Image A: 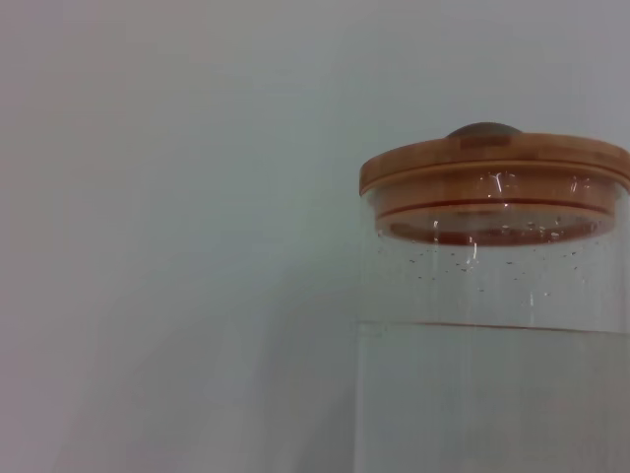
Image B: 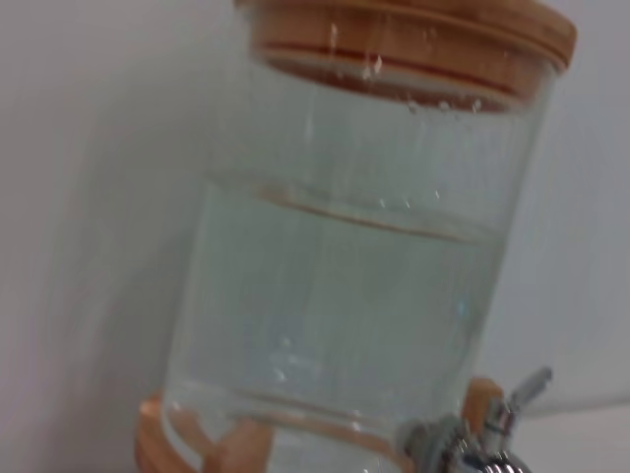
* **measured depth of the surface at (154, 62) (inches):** 14.0
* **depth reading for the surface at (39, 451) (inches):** 15.3
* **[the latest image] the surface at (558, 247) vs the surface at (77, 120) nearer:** surface at (77, 120)
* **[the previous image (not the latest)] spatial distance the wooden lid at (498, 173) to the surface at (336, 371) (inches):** 8.4
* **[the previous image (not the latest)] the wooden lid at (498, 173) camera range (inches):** 11.3
